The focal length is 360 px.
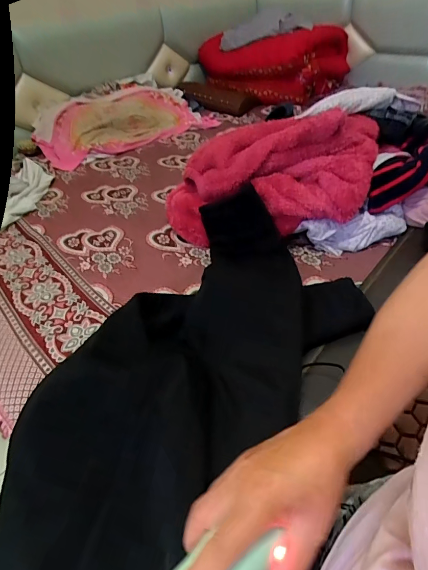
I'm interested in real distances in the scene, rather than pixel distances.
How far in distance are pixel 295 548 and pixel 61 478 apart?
291 mm

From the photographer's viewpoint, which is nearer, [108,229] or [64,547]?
[64,547]

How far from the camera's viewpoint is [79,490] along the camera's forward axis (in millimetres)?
407

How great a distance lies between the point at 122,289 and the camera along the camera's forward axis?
794 millimetres

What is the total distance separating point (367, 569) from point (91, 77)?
1.838 metres

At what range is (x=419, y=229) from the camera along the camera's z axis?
84.4 centimetres

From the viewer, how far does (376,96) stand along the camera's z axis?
0.853 meters

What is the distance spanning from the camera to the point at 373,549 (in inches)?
9.34

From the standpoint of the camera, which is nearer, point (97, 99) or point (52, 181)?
point (52, 181)

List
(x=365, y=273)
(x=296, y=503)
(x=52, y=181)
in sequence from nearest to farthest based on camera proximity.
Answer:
(x=296, y=503) → (x=365, y=273) → (x=52, y=181)

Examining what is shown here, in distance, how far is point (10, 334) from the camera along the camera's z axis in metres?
0.709

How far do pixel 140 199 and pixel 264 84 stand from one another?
94.3 centimetres

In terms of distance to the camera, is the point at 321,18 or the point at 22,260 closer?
the point at 22,260

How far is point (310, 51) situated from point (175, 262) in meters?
1.302

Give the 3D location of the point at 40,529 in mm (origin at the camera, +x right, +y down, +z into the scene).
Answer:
(-190, 269, 397)

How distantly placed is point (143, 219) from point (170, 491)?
30.38 inches

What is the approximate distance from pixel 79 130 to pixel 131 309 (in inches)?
43.97

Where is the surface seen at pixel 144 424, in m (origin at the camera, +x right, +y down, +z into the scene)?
(-0.085, 0.171, 0.443)

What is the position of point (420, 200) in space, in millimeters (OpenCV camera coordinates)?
(475, -195, 834)

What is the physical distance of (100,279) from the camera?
82.9 centimetres

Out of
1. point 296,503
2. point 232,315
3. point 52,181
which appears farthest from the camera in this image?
point 52,181

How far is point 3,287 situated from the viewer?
0.822 metres

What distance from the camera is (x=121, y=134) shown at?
147.3cm
